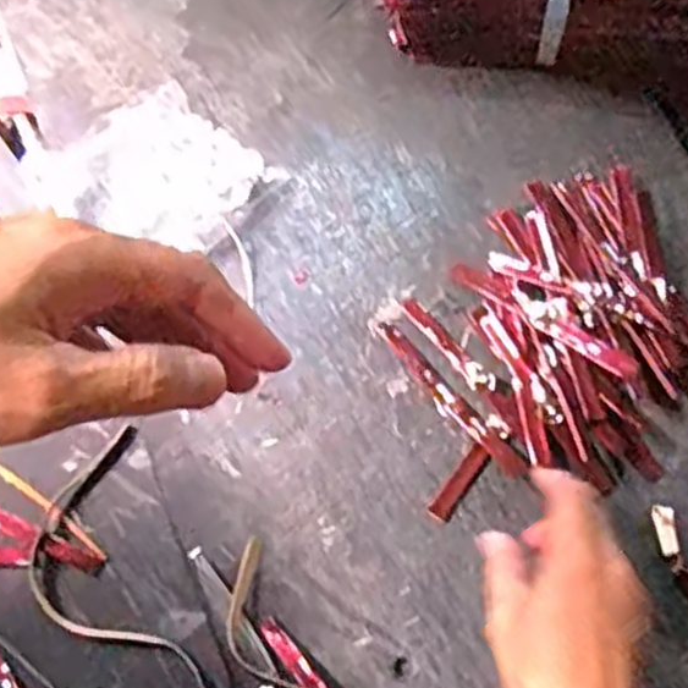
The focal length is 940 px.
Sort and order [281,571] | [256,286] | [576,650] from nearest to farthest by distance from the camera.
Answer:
[576,650], [281,571], [256,286]

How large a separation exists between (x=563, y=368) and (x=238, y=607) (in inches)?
10.09

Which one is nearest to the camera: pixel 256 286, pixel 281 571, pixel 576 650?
pixel 576 650

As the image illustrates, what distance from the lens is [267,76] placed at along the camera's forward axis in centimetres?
69.8

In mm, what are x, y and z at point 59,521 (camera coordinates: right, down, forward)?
(-182, 115, 609)

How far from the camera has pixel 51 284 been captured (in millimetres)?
273

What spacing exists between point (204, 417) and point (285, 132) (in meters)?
0.217

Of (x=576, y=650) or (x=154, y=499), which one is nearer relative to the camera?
(x=576, y=650)

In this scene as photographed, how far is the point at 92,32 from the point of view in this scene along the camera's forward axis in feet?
2.360

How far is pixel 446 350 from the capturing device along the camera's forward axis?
62.7cm

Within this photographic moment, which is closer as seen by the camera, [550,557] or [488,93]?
[550,557]

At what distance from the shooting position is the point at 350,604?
0.572 m

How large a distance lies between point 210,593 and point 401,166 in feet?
1.052

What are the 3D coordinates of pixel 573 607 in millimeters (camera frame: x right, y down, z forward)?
(116, 134, 462)

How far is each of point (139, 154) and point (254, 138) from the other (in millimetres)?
81

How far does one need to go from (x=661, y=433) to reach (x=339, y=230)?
25.8 centimetres

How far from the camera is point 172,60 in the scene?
0.705 m

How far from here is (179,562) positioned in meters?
0.599

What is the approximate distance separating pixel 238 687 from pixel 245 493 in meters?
0.120

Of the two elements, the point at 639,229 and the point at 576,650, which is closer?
the point at 576,650

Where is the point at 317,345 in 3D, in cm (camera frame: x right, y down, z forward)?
(-1.7, 0.2, 63.7)

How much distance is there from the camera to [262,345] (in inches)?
13.08

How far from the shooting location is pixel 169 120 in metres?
0.678
